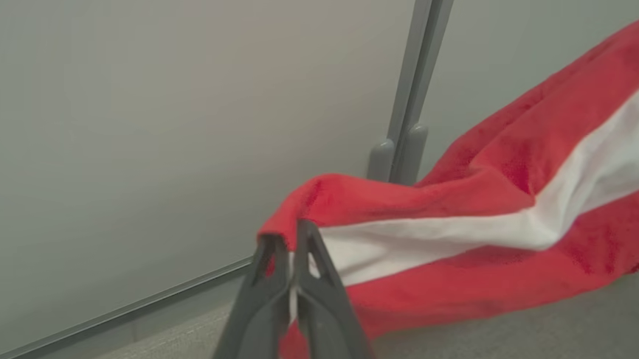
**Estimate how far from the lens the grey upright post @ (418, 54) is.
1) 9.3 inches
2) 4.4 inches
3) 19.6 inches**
3) 19.6 inches

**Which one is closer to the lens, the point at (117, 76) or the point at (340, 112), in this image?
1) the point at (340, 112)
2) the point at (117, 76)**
2) the point at (117, 76)

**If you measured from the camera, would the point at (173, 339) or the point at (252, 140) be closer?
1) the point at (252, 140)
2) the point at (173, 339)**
2) the point at (173, 339)

